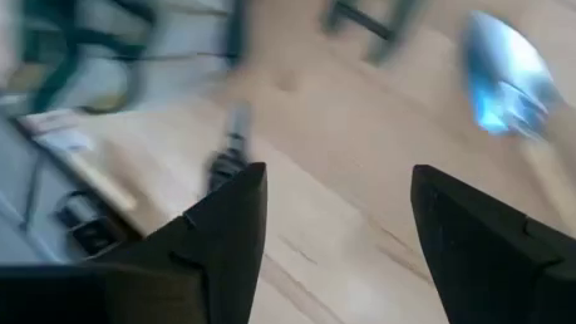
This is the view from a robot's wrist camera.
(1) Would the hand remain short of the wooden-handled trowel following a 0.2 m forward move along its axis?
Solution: no
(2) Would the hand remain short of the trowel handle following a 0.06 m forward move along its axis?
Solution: yes
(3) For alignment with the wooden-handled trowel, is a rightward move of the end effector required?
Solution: yes
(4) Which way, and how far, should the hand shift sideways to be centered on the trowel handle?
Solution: I'd say 0.131 m to the right.
